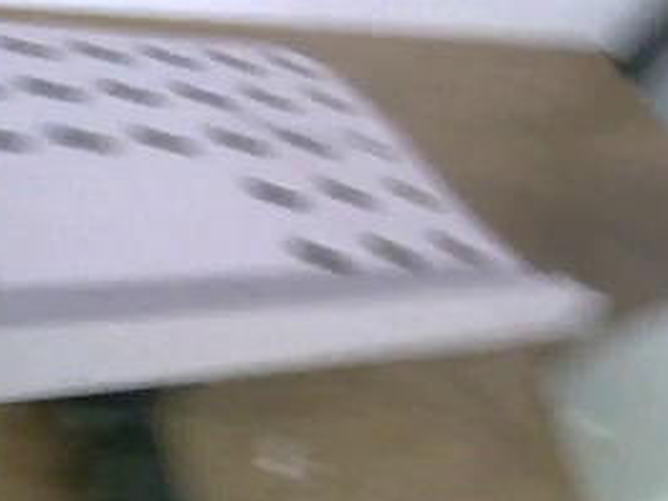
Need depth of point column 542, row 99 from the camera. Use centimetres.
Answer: 76.5
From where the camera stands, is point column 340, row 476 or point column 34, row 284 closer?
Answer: point column 34, row 284
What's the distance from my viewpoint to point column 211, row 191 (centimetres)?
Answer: 45.9
